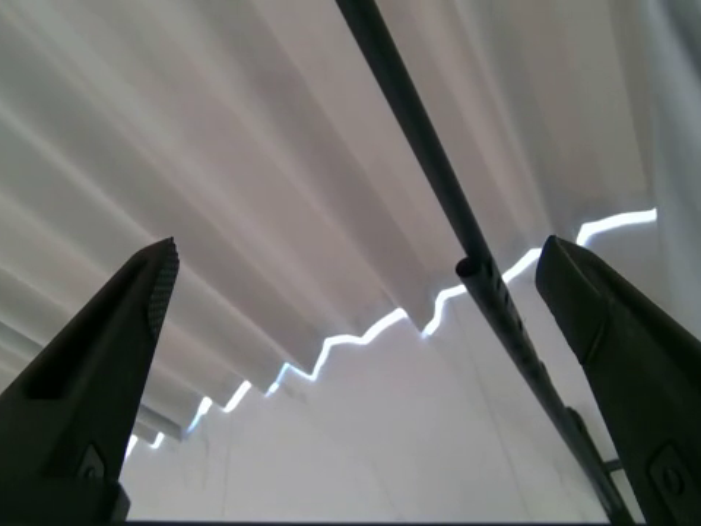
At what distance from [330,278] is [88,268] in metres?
0.615

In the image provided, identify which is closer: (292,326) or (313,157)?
(313,157)

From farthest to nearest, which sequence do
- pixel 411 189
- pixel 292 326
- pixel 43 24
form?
pixel 292 326 > pixel 411 189 > pixel 43 24

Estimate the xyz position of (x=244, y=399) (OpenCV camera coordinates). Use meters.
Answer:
(-0.350, 0.449, 1.536)

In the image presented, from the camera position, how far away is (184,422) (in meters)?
1.559

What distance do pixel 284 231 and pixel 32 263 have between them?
614mm

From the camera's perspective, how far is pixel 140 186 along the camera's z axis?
1.039 m

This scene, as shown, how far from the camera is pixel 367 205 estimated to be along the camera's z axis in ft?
3.817

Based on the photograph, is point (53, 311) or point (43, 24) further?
point (53, 311)

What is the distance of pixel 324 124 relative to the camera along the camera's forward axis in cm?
102.1

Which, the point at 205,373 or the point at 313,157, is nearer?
the point at 313,157

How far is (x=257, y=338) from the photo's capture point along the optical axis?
1380 millimetres

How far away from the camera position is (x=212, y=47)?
876 millimetres

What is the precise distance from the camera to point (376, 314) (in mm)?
1401

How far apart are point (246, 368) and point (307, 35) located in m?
0.961

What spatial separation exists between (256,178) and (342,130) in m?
0.223

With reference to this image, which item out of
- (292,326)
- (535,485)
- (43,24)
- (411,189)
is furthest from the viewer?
(292,326)

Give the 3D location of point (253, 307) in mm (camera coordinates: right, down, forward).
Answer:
(-272, 125, 1307)

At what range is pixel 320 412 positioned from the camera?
135.3cm

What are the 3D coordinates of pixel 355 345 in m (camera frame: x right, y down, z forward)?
(0.013, 0.251, 1.447)

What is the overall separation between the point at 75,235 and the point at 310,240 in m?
0.560

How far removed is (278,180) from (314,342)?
0.564 m

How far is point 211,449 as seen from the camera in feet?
4.825
